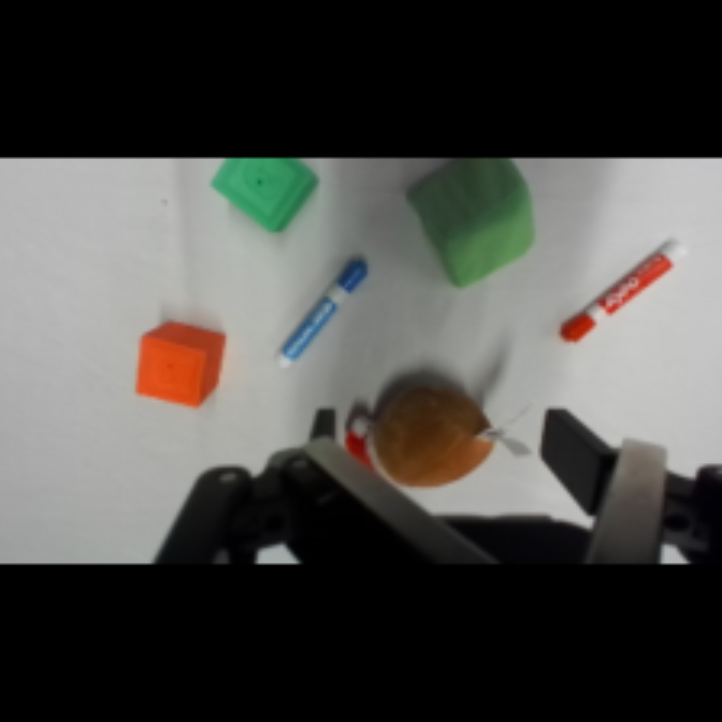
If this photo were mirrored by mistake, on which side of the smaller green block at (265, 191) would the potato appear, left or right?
left
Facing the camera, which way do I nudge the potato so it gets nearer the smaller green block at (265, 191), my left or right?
right
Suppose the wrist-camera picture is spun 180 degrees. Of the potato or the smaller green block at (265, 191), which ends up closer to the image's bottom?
the smaller green block
